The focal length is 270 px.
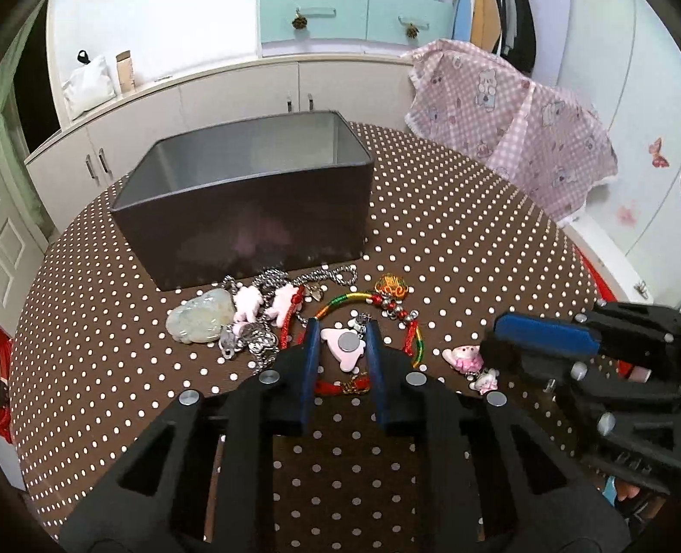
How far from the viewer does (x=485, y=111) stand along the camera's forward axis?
0.555m

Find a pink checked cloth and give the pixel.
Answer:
(514, 138)

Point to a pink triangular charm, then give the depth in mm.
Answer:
(346, 347), 123 mm

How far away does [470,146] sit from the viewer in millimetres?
656

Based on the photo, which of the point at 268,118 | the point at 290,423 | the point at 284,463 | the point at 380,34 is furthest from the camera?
the point at 380,34

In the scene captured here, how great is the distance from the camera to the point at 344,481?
0.290ft

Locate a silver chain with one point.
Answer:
[304, 279]

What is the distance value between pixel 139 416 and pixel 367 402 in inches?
4.66

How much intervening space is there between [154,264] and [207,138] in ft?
0.326

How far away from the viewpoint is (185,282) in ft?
0.470

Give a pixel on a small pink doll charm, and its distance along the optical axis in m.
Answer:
(465,356), 0.123 m

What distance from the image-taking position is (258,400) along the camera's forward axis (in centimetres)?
6.8

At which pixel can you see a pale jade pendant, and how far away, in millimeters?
(200,319), 126 millimeters

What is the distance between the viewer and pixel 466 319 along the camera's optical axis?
0.459ft

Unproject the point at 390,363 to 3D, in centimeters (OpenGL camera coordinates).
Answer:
(1.7, -3.0, -8.8)

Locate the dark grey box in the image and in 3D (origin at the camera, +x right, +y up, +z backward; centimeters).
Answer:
[256, 220], at (-4.1, 2.7, -12.4)

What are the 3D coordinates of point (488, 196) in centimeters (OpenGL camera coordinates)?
(14.2, 7.6, -22.0)

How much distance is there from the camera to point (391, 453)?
0.097m

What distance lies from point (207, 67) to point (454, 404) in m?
1.007

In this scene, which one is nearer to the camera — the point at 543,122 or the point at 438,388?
the point at 438,388

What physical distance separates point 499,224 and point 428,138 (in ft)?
2.708

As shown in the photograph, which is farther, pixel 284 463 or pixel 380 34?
pixel 380 34

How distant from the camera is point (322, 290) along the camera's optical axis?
0.148 m
